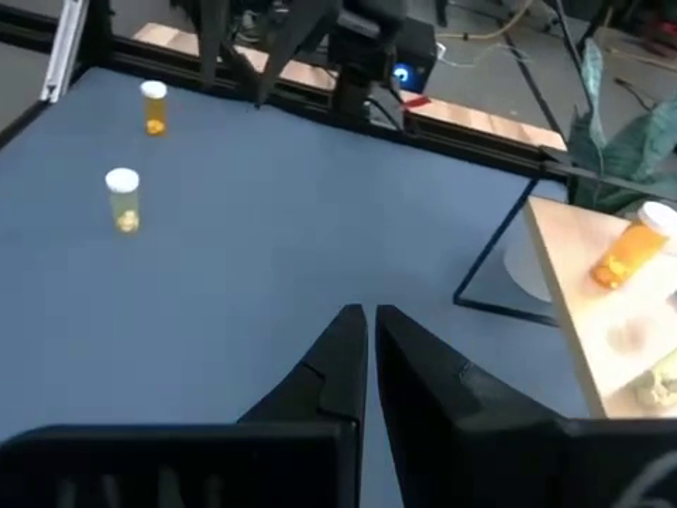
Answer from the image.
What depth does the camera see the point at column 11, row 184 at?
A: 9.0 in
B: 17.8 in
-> B
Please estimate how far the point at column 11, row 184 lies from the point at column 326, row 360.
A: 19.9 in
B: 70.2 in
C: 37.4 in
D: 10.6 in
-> A
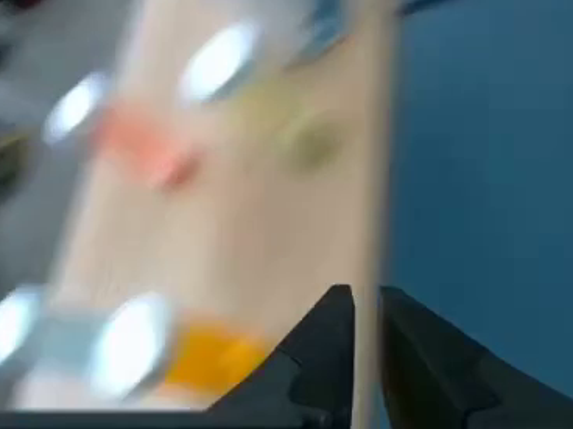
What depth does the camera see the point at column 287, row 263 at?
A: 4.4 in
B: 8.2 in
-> B
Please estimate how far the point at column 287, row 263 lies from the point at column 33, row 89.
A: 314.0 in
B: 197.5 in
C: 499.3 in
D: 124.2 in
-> D
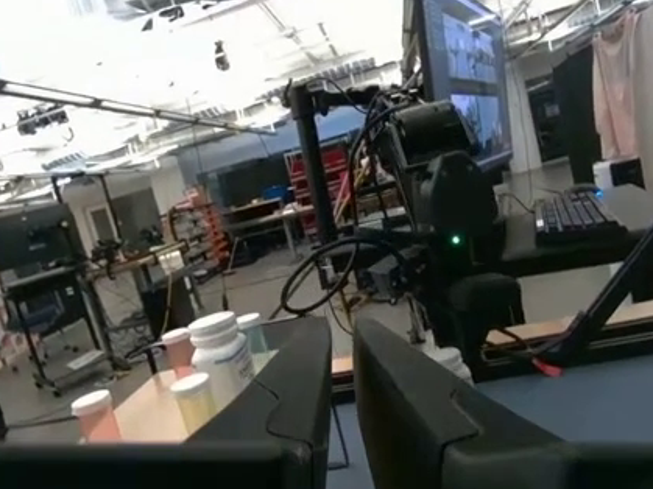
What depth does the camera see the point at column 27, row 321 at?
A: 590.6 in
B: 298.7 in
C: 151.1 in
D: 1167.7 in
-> C
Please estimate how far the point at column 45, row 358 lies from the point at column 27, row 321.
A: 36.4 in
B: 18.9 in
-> B
